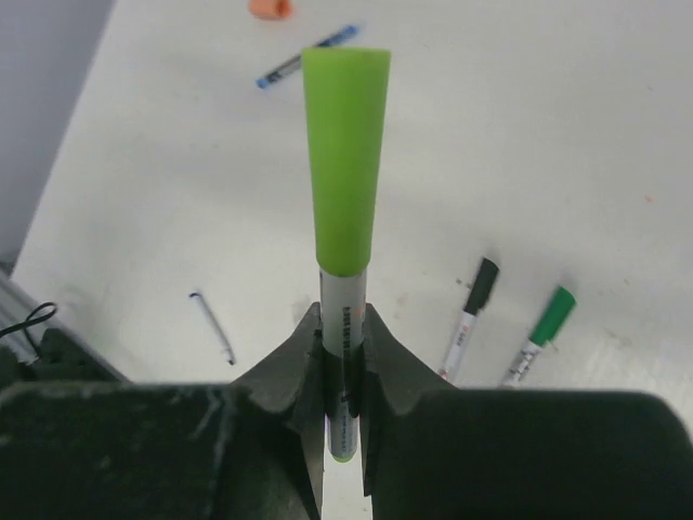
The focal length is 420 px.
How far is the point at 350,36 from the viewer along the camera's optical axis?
393mm

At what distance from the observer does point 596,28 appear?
0.302 metres

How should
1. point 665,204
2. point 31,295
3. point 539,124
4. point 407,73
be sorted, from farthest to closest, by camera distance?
point 31,295
point 407,73
point 539,124
point 665,204

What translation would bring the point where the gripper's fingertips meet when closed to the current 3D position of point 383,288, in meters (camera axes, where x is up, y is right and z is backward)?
(-0.003, 0.030, -0.194)

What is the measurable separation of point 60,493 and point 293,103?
0.422 m

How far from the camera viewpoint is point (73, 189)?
55.7 centimetres

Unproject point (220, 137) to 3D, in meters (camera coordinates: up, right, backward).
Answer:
(0.135, -0.137, -0.450)

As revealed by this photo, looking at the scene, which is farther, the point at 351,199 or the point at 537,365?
the point at 537,365

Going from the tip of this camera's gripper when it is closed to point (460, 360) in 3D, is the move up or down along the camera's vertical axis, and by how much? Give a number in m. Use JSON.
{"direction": "down", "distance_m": 0.053}

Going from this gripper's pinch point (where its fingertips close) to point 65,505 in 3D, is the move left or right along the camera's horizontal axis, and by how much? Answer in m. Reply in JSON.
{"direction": "left", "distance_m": 0.018}

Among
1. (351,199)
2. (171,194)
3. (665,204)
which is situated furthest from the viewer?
(171,194)

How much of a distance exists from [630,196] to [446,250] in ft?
0.415

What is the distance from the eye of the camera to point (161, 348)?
0.443m

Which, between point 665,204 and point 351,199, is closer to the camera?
point 351,199

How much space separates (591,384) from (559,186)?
13.5 cm

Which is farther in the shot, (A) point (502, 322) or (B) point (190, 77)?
(B) point (190, 77)

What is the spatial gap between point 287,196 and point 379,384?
33.7cm

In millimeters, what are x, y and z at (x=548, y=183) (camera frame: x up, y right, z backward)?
(57, 144, -300)

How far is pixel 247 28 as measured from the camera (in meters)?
0.456

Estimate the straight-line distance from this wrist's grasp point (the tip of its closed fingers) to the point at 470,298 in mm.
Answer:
178

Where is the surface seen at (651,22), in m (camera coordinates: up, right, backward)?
(0.165, 0.208, -0.287)

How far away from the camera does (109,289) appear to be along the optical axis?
0.494 m

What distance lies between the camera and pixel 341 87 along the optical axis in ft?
0.198

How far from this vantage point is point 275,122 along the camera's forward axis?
0.419 metres

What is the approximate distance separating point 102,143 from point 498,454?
63.1 centimetres

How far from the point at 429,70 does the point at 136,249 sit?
1.206ft

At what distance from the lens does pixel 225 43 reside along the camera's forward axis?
46.8 cm
